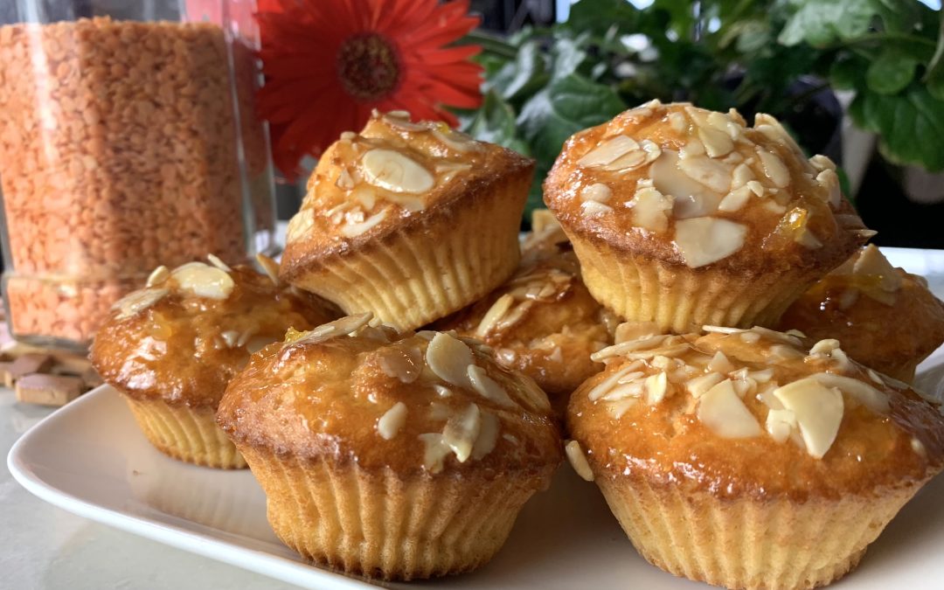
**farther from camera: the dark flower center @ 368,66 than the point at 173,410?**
Yes.

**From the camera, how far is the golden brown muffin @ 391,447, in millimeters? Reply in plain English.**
Measured from the camera, the golden brown muffin @ 391,447 is 277 mm away.

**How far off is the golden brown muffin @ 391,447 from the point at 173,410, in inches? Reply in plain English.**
Going straight from the point at 173,410 to the golden brown muffin @ 391,447 covers 3.2 in.

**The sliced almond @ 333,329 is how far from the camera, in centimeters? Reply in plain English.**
The camera sees the sliced almond @ 333,329 at a depth of 30.4 cm.

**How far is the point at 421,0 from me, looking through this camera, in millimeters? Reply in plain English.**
The estimated depth of the point at 421,0 from the camera is 450 mm.

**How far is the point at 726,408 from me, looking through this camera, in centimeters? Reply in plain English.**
The point at 726,408 appears at a camera distance of 28.2 cm.

